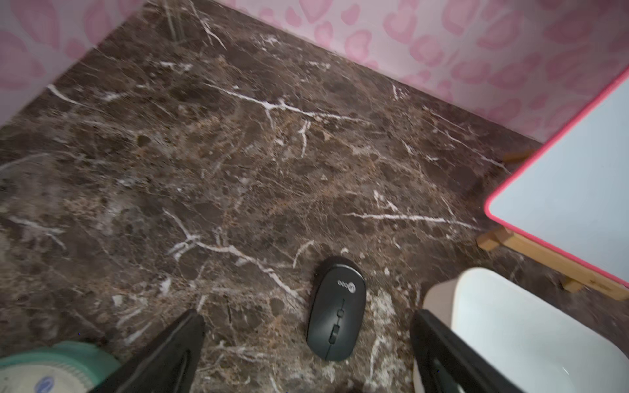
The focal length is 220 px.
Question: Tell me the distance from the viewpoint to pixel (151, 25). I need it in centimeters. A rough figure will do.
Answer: That's 36 centimeters.

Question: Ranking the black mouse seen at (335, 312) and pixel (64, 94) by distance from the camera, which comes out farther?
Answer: Farther: pixel (64, 94)

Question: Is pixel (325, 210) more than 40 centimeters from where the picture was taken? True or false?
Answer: False.

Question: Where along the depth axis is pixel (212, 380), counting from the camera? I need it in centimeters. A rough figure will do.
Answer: It's about 20 centimeters away.

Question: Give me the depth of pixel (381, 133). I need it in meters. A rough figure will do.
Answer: It's about 0.39 meters away.

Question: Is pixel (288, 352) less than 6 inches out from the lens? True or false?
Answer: False.

